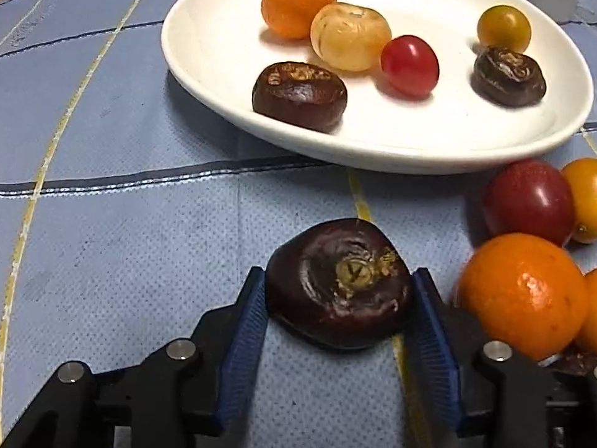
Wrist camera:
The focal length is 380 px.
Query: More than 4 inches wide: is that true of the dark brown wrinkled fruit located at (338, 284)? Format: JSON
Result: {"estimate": false}
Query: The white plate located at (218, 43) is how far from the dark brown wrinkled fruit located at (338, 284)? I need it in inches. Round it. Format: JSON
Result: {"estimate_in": 7}
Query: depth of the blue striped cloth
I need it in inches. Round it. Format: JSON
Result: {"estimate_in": 6}
